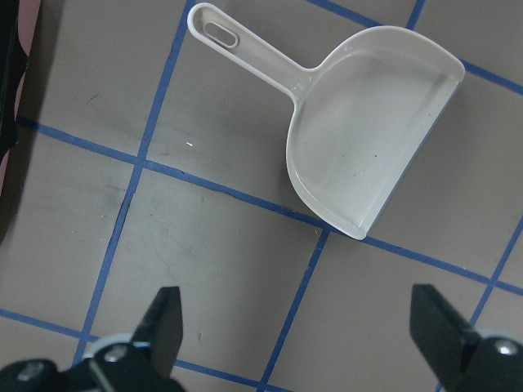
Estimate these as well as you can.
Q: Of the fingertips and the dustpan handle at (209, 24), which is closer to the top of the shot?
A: the dustpan handle at (209, 24)
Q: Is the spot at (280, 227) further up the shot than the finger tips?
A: yes
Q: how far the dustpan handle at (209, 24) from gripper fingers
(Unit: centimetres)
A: 29.7 centimetres
